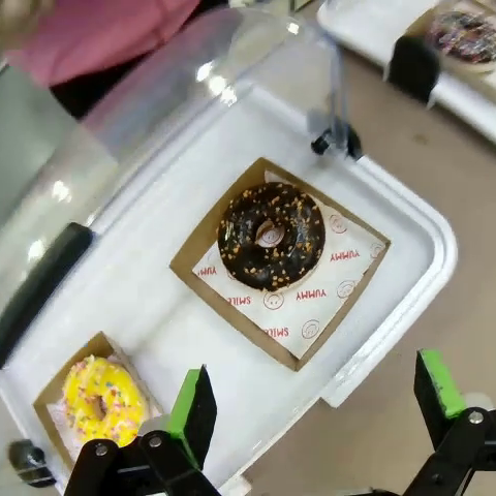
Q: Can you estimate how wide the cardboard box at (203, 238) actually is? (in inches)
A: 5.8 inches
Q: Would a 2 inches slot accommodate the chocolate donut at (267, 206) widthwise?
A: no
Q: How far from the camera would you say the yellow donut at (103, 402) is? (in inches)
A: 11.5 inches
